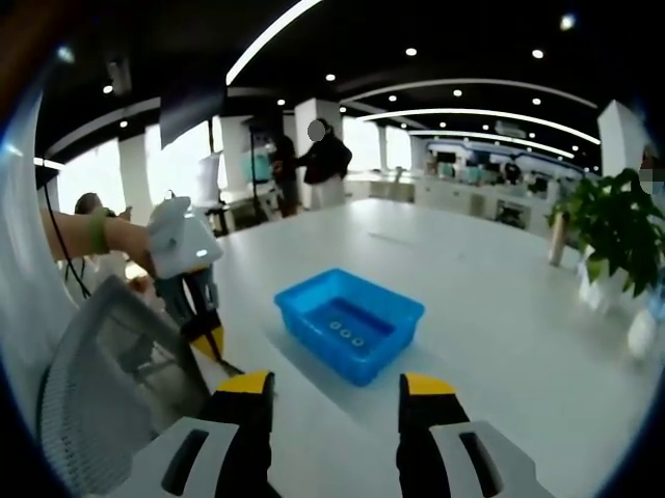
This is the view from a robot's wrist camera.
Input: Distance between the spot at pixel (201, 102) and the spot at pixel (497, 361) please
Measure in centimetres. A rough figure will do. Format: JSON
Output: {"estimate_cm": 119}
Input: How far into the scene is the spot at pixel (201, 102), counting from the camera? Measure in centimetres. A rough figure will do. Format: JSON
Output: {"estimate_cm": 60}
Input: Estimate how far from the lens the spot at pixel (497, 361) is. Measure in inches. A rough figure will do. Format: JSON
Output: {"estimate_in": 8}
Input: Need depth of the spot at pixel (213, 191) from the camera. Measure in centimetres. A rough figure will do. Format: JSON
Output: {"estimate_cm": 82}
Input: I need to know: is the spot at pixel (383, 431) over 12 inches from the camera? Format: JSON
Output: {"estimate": false}
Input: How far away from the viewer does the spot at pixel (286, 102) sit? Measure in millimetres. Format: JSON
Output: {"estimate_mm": 3397}
